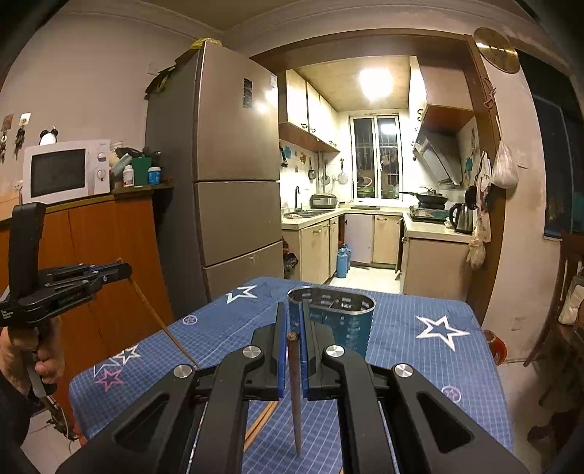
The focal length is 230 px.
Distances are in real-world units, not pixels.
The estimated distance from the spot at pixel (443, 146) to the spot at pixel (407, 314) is 182.7cm.
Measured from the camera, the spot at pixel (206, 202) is 84.3cm away.
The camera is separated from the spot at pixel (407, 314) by 53.4cm.
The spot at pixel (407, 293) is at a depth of 143.7cm.
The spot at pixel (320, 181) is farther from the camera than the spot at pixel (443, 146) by 187.6cm.
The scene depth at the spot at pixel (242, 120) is 93.1cm.
